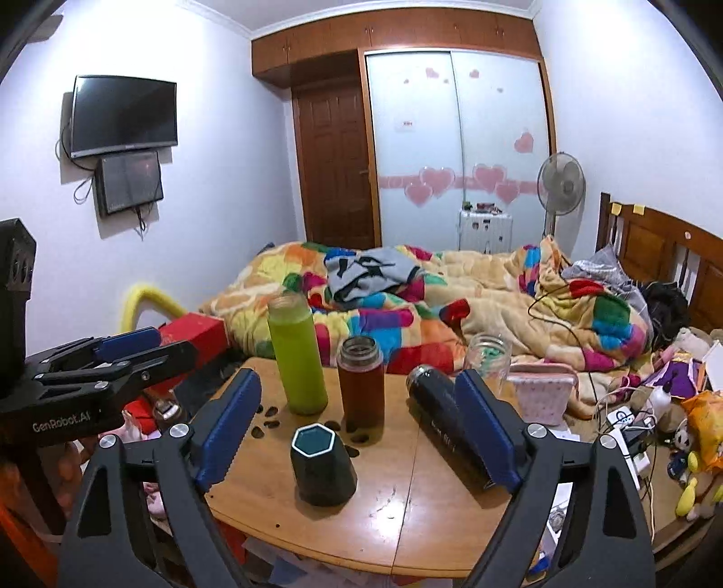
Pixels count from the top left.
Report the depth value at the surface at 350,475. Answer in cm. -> 26.5 cm
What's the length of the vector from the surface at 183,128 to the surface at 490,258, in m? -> 1.916 m
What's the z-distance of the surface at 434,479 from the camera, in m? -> 0.281 m
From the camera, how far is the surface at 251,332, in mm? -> 732 mm
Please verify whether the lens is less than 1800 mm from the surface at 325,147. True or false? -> false
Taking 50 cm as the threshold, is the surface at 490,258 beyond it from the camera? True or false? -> true
